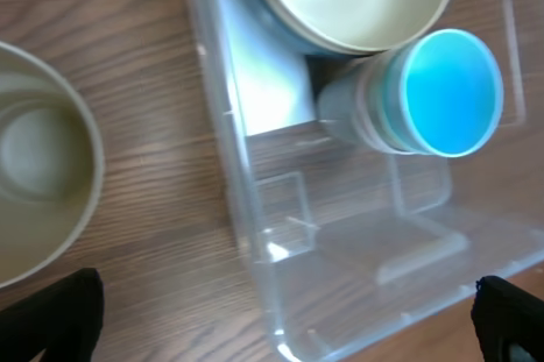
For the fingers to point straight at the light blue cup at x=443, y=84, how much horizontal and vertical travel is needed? 9.6 centimetres to the right / 0.7 centimetres up
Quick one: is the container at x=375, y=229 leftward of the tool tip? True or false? False
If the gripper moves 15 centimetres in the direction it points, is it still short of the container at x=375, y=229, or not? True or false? True
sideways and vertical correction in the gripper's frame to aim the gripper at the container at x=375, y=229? 8.7 centimetres to the right / 16.8 centimetres down
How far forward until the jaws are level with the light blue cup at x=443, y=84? 16.2 centimetres
